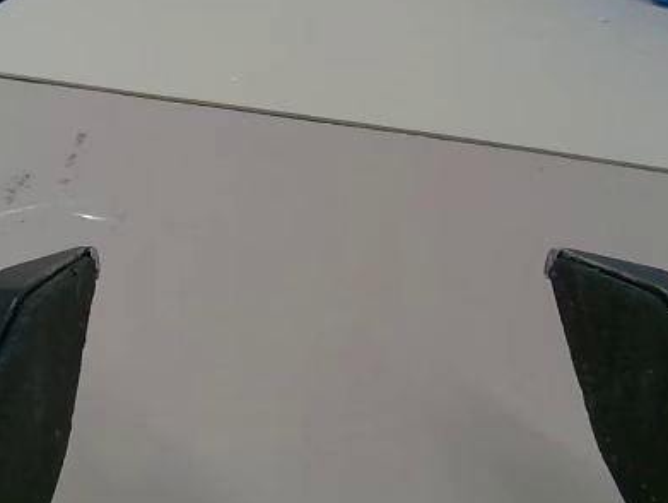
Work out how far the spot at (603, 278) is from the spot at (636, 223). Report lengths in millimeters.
roughly 116 mm
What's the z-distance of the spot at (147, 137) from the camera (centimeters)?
roughly 21.9 cm
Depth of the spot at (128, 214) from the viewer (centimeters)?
roughly 18.4 cm
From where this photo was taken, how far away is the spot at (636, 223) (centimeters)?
roughly 19.7 cm
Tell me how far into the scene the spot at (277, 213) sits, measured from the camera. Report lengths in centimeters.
roughly 18.9 cm
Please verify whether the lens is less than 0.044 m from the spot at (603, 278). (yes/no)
no
